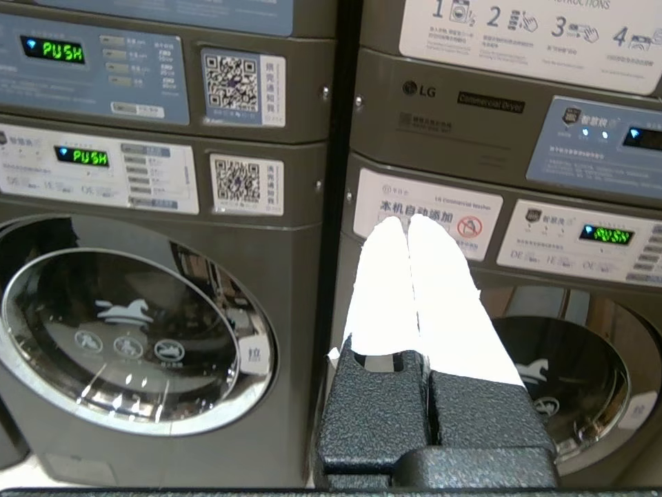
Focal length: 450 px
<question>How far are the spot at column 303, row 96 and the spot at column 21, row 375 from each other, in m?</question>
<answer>0.808 meters</answer>
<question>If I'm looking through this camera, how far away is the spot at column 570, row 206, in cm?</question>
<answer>55.3 centimeters</answer>
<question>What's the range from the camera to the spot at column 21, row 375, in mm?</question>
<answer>932 millimeters</answer>
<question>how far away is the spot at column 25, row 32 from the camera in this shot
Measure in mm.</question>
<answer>539 millimeters</answer>
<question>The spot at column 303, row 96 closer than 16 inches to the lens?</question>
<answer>No</answer>
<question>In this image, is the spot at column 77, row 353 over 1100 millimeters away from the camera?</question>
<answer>No</answer>
